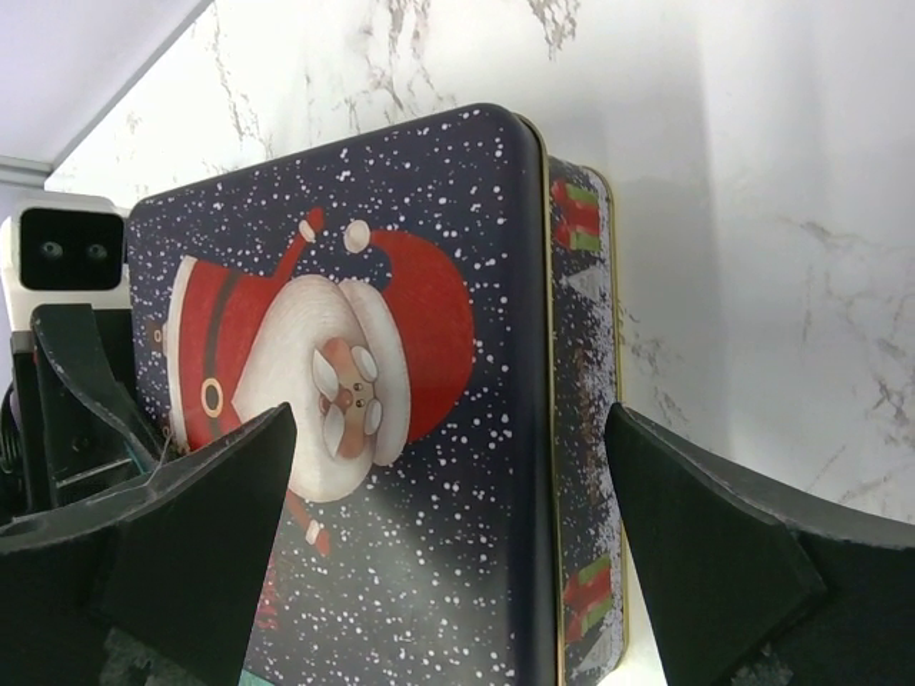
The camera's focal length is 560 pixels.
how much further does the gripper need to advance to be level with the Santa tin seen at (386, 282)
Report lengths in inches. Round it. ~1 inch
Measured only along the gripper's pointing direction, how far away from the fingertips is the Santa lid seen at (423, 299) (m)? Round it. ~0.02 meters
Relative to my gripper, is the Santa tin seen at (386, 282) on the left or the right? Left
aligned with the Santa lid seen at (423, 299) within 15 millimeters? No
